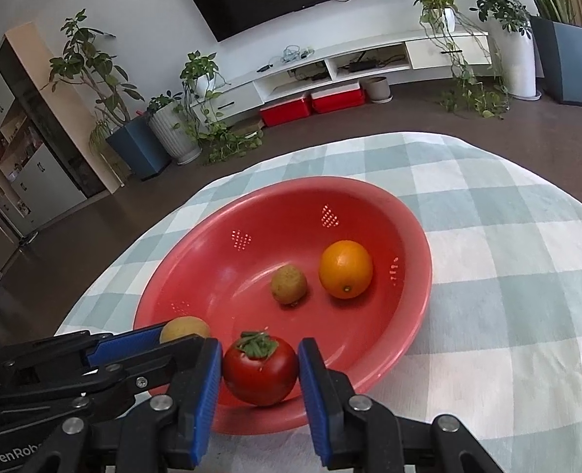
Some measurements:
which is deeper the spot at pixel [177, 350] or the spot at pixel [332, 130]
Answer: the spot at pixel [332, 130]
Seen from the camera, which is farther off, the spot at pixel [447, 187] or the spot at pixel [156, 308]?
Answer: the spot at pixel [447, 187]
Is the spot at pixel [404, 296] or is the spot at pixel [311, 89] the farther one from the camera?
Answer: the spot at pixel [311, 89]
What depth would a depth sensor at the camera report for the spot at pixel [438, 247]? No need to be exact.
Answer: approximately 212 millimeters
